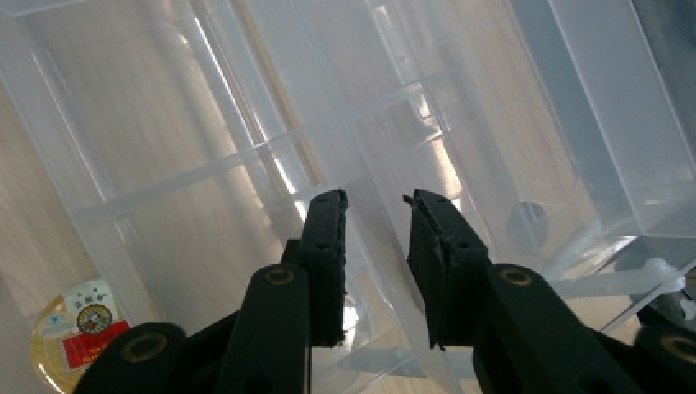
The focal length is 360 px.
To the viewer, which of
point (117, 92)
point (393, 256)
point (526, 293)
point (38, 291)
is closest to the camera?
point (526, 293)

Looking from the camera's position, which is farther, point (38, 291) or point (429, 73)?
point (429, 73)

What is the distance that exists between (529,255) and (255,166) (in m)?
0.260

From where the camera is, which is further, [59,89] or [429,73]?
[429,73]

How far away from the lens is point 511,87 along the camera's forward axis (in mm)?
346

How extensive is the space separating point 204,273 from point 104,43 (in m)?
0.180

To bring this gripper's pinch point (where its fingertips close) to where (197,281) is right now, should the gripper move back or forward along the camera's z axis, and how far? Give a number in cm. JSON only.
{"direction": "forward", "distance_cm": 14.7}

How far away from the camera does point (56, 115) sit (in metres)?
0.242

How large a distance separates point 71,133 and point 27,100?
0.107 ft

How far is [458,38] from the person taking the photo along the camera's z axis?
13.18 inches

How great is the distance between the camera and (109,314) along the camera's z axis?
0.213 meters

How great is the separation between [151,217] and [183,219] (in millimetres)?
21

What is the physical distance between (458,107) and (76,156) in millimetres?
307

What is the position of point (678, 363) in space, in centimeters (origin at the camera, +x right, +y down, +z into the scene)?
(5.0, 2.5, 5.3)

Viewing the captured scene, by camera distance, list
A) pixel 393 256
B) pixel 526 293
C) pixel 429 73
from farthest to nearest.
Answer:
1. pixel 429 73
2. pixel 393 256
3. pixel 526 293

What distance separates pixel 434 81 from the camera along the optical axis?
325mm

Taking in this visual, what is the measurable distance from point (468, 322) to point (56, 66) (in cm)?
30.5

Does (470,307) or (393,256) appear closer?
(470,307)

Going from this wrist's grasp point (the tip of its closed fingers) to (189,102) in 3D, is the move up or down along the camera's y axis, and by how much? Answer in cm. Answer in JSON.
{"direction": "up", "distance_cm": 7.7}

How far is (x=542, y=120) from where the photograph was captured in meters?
0.353

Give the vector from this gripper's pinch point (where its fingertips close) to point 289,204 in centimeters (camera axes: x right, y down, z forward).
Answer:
(-5.5, 0.0, 17.1)

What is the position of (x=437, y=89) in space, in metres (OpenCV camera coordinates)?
(0.082, -0.098, 0.325)

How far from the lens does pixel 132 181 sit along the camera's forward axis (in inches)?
9.97

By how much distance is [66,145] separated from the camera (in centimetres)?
24.3

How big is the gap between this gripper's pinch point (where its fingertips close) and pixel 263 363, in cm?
6.7

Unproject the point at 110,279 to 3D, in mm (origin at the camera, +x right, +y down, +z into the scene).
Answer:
(-161, 57, 242)

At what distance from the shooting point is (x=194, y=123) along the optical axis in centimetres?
26.8
